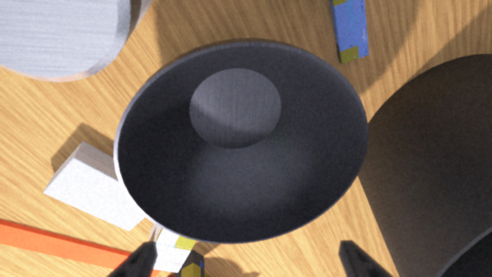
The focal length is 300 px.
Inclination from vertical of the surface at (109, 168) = 0°
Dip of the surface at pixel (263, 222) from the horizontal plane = 74°
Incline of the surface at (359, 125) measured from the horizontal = 83°
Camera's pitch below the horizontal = 54°
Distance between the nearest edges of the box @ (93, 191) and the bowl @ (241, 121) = 0.049m
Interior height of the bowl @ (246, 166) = 0.077m
